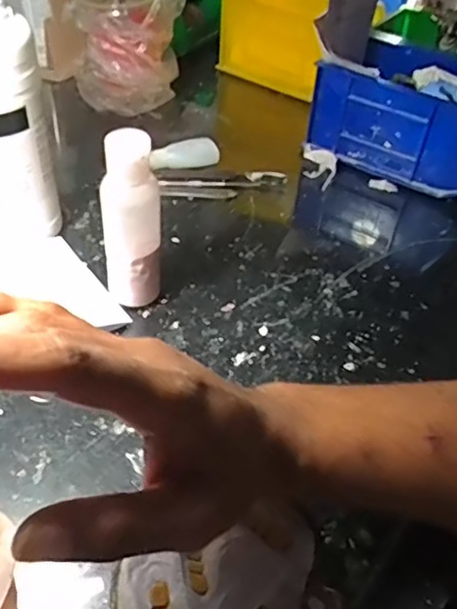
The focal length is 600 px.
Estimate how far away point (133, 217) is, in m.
0.387
